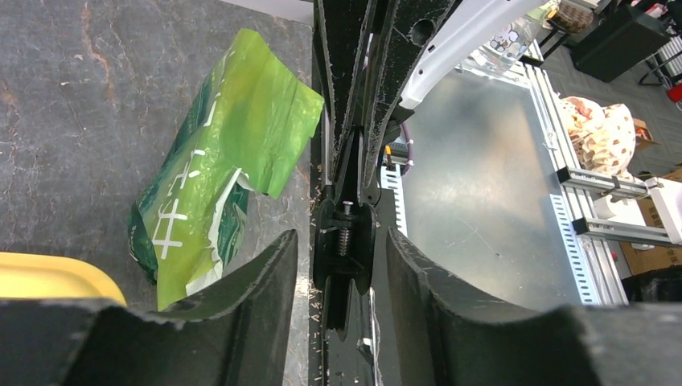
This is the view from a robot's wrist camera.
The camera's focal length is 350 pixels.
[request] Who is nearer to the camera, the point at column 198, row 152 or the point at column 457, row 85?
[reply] The point at column 198, row 152.
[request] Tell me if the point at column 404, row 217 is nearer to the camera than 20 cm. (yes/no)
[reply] No.
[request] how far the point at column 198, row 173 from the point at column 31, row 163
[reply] 28.8 cm.
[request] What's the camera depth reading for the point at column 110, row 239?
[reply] 38.4 cm.
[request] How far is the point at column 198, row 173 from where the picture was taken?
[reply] 24.4 cm.
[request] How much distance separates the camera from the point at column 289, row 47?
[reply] 60.1 cm.
